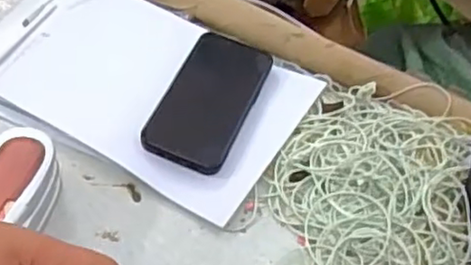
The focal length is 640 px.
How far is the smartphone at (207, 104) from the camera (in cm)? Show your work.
Opposite edges: (235, 39), (171, 162)
True span across the view ≈ 12.6 cm
Apparent span = √((235 - 171)² + (162 - 39)²) = 139 px
Depth = focal length × true span / apparent span = 640 × 12.6 / 139 = 58.0 cm
